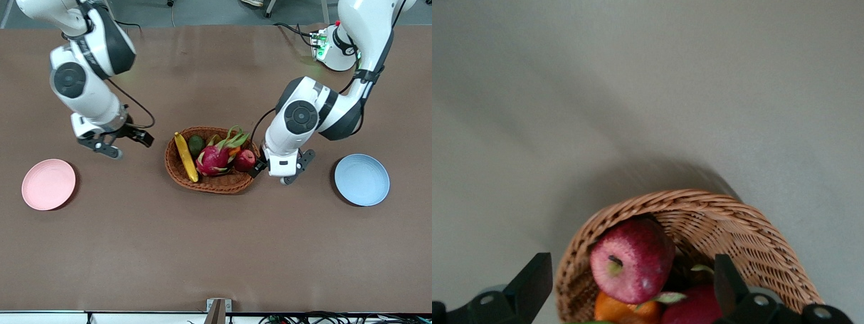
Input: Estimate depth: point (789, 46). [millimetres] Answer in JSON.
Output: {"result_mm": 270}
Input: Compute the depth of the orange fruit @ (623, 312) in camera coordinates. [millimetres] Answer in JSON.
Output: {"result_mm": 265}
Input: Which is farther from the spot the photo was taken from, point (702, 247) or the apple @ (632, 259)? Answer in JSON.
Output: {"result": "point (702, 247)"}
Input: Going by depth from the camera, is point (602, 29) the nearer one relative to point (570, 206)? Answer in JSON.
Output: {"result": true}
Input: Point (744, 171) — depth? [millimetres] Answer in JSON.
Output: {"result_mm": 300}
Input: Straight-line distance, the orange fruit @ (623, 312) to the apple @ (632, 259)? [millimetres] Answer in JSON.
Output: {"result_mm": 75}
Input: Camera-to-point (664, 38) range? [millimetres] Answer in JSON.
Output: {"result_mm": 270}
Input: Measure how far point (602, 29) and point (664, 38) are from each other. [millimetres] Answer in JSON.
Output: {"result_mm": 61}
